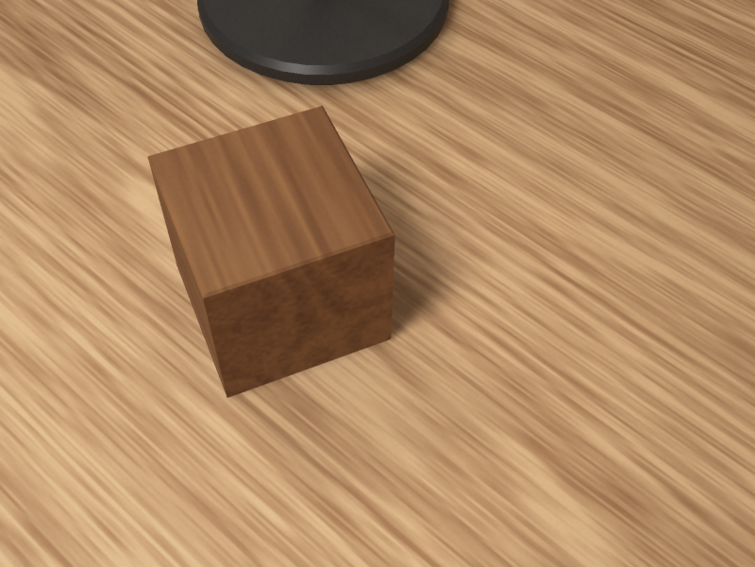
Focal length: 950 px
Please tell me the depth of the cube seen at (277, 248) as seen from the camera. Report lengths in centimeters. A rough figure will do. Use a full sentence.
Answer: In this image, the depth of the cube seen at (277, 248) is roughly 20 cm.
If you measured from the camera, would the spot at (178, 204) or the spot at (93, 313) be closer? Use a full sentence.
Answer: Of the spot at (178, 204) and the spot at (93, 313), the one in front from the camera's view is the spot at (178, 204).
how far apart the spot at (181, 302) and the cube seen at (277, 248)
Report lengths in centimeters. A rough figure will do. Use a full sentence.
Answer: The spot at (181, 302) and the cube seen at (277, 248) are 5 cm apart.
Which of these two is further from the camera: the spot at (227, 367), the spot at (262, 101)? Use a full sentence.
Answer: Ranking the spot at (227, 367) and the spot at (262, 101) by depth, the farther comes out as the spot at (262, 101).
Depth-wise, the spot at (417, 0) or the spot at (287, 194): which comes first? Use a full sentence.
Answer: Of the spot at (417, 0) and the spot at (287, 194), the shallower in depth is the spot at (287, 194).
